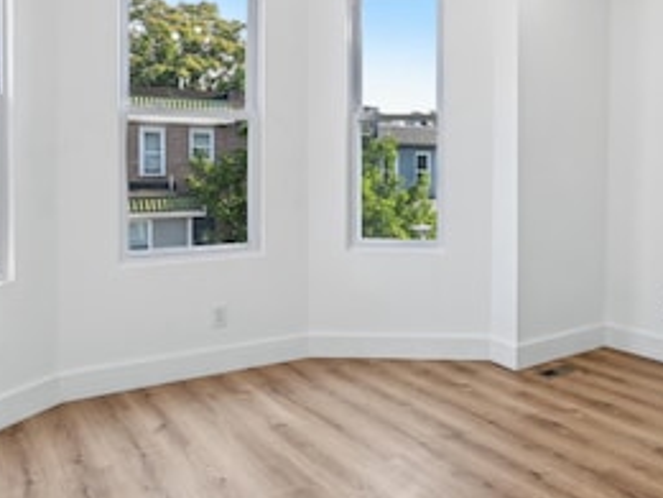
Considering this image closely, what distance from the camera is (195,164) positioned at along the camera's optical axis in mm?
4605

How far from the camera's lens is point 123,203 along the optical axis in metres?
4.37

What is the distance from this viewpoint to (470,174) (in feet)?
14.7

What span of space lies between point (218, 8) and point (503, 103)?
198 centimetres

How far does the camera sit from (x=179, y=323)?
181 inches

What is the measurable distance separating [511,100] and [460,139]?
45 centimetres

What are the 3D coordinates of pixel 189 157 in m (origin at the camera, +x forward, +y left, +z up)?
(4.58, 0.85, 0.61)

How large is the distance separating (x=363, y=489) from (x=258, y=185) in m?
2.32

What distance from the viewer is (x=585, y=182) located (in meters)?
4.50

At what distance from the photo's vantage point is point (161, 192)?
4537 mm

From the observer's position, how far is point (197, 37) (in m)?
4.52

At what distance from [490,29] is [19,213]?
2.92 metres

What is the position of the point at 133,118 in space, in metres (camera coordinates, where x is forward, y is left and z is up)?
(4.38, 1.13, 0.81)

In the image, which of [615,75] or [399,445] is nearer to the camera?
[399,445]

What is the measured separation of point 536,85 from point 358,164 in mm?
1352

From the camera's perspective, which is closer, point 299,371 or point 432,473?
point 432,473

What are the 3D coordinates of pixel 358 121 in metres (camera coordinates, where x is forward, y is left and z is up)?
(4.68, -0.21, 0.90)

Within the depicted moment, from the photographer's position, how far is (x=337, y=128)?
468 centimetres

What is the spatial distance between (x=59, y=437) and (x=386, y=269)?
6.66 feet

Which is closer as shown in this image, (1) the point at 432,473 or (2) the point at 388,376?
(1) the point at 432,473

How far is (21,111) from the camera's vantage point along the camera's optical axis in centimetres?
392
